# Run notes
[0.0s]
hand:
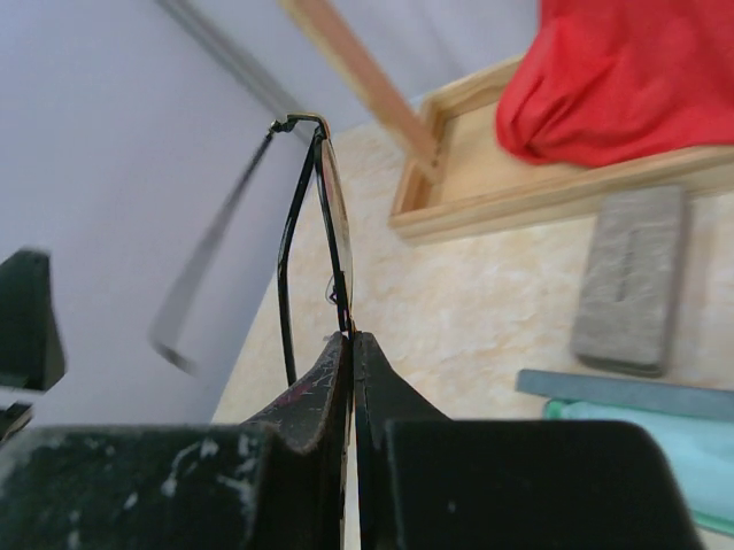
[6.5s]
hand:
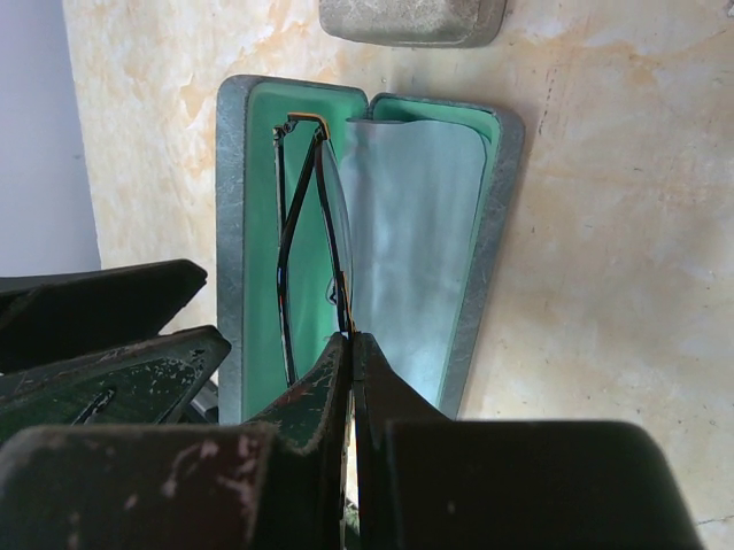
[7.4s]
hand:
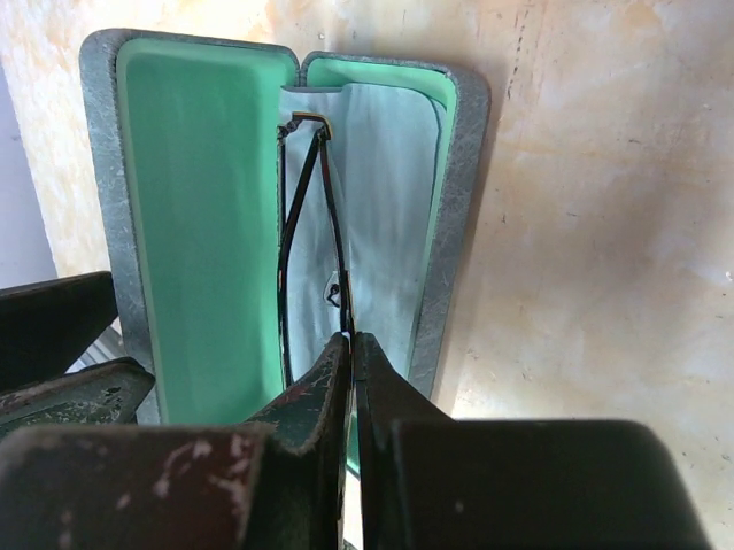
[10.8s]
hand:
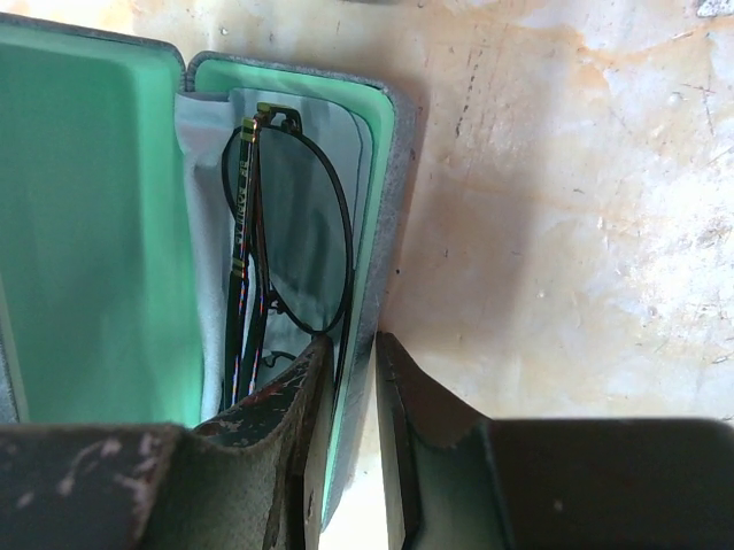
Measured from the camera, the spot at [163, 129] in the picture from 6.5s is 0.38 meters away.
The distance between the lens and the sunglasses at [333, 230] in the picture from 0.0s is 0.12 meters.
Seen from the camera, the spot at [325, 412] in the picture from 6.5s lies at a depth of 0.08 meters.
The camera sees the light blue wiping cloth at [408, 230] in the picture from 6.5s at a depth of 0.20 meters.
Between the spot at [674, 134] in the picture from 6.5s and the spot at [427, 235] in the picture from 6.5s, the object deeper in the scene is the spot at [427, 235] in the picture from 6.5s.
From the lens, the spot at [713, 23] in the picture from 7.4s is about 0.09 meters away.
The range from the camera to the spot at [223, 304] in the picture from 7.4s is 0.16 meters.
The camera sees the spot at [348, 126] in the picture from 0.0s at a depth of 0.87 meters.
